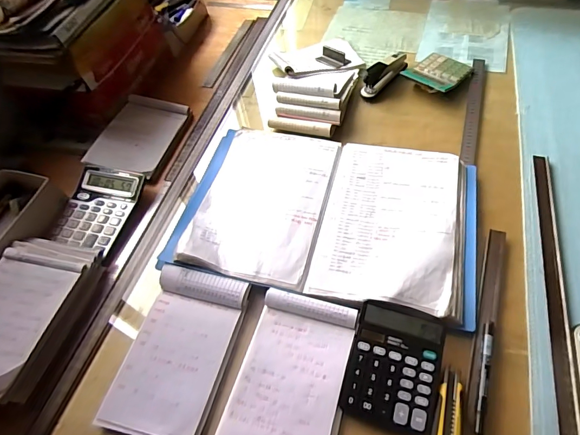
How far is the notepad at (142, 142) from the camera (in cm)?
80.1
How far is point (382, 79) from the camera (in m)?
0.86
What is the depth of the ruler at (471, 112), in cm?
82.9
